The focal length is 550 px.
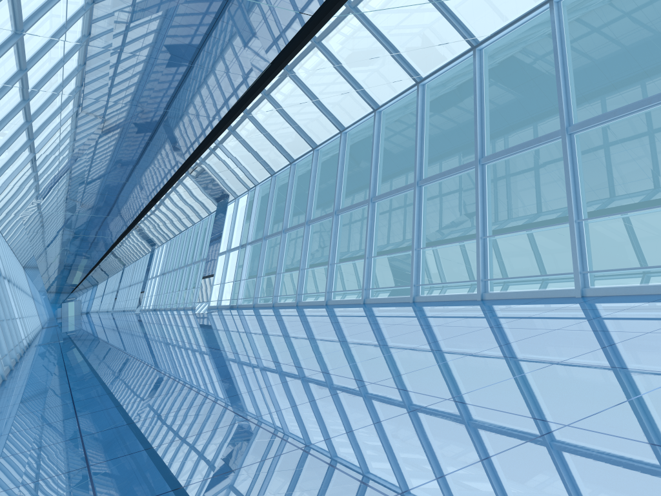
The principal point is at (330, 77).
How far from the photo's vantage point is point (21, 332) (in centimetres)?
1743

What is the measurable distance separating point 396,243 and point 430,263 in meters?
3.42

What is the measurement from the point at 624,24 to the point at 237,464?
62125 mm

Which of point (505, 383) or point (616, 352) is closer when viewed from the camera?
point (505, 383)

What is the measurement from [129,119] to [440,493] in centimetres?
839

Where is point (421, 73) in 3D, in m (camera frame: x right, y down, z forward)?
(1.93, -0.08, 11.52)

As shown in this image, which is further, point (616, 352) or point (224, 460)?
point (616, 352)

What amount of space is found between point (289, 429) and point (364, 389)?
2.96 ft

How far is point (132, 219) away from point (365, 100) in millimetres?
11564

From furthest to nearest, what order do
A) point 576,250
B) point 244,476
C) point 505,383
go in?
point 576,250 → point 505,383 → point 244,476

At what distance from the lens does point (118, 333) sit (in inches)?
664

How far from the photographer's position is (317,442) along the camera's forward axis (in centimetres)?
303

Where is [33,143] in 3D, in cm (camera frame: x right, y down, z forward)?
(-593, 131, 1091)

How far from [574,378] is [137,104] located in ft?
23.9

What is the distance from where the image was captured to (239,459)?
2.97m

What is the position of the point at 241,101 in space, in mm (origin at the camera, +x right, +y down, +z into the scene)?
(-1492, 402, 9120)

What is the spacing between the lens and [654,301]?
577 centimetres

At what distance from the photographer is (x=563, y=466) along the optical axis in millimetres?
2193

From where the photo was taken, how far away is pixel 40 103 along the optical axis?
884cm

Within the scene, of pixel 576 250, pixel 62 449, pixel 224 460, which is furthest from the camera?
pixel 576 250

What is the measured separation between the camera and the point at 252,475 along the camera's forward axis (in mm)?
2698

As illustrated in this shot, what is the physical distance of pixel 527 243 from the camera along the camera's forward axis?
150ft

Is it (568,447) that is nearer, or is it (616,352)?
(568,447)
